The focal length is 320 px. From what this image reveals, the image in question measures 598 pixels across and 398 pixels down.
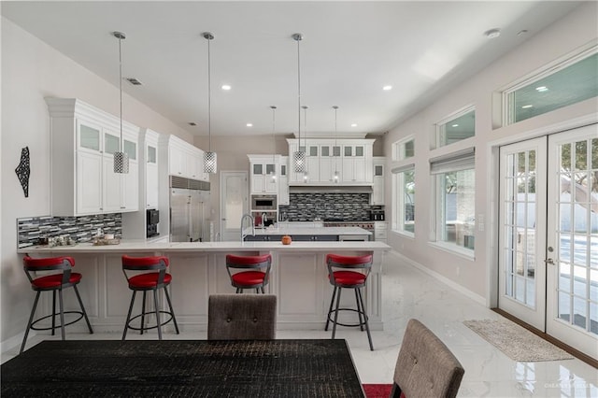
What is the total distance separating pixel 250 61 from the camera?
392cm

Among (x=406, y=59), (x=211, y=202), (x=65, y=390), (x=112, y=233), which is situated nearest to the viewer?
(x=65, y=390)

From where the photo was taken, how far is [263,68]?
4.14 meters

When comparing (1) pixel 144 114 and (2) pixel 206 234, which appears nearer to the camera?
(1) pixel 144 114

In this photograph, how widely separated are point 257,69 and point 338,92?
147 cm

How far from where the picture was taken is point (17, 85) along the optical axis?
10.3 feet

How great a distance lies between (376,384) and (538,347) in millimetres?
1784

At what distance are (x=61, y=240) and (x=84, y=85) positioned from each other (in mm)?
2019

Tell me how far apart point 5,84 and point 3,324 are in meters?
2.26

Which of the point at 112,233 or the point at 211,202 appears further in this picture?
the point at 211,202

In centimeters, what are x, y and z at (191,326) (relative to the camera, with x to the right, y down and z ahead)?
(-121, 143, 359)

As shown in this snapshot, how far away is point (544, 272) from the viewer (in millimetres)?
3379

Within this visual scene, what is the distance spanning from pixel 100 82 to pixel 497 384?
222 inches

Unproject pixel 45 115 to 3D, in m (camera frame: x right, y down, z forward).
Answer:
(-2.75, -0.91, 3.49)

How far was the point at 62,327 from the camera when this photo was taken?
302 centimetres

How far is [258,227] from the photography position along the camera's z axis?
6250 mm

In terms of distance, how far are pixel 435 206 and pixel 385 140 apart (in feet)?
10.1

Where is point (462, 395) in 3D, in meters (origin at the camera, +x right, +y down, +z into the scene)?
(1.21, 1.46, 2.38)

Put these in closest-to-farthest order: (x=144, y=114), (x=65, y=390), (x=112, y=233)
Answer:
1. (x=65, y=390)
2. (x=112, y=233)
3. (x=144, y=114)

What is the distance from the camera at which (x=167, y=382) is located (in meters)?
1.25

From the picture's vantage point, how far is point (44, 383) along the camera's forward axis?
4.09 ft

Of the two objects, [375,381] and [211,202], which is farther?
[211,202]

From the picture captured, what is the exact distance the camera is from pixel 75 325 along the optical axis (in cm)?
352
